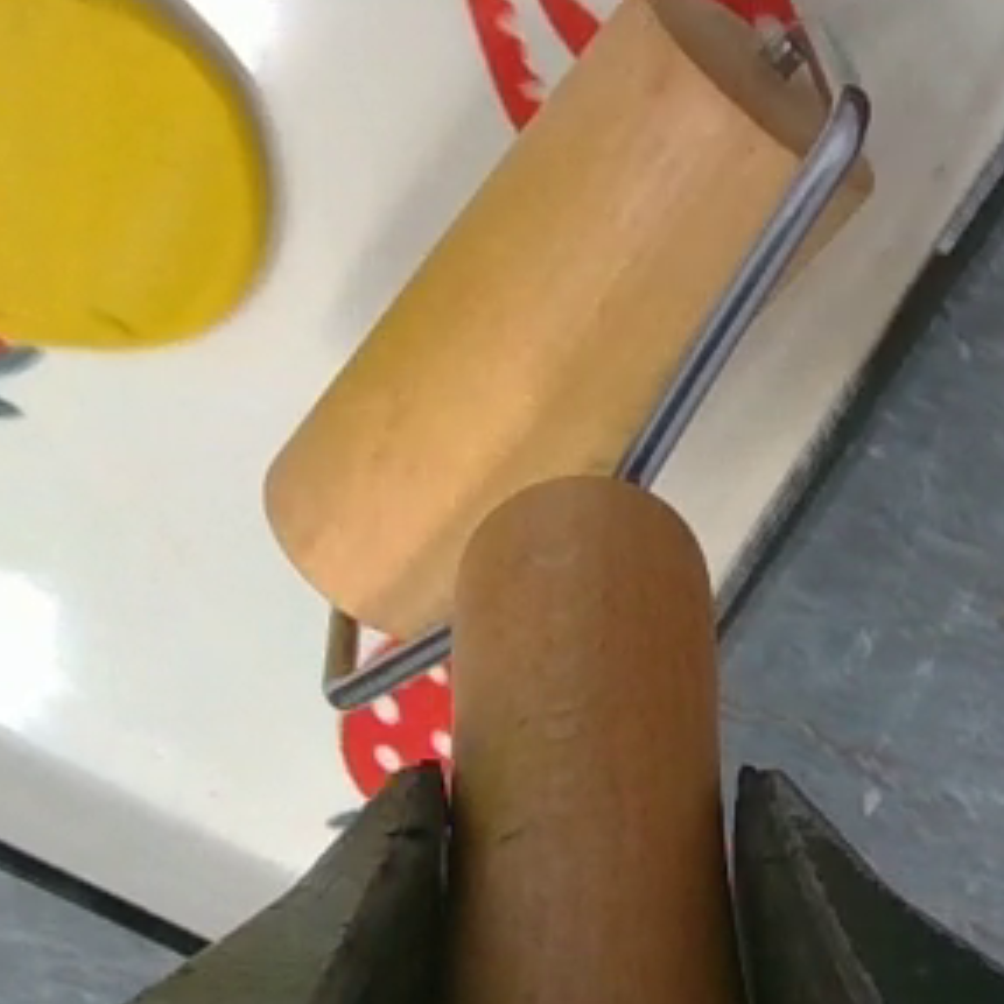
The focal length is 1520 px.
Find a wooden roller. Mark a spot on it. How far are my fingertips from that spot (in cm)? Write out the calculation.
Where the fingertips would meet: at (603, 799), depth ≈ 14.9 cm
Wooden roller: at (495, 393), depth ≈ 20.2 cm
Ahead = object depth − fingertip depth = 20.2 − 14.9 = 5.3 cm
Right of the fingertips ≈ -1.5 cm
Down from the fingertips ≈ -4.8 cm
Straight-line distance = √(ahead² + right² + down²) = √(5.3² + (-1.5)² + (-4.8)²) = 7.3 cm
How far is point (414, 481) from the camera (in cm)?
21.1
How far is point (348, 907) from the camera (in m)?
0.10
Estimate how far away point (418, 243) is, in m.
0.25
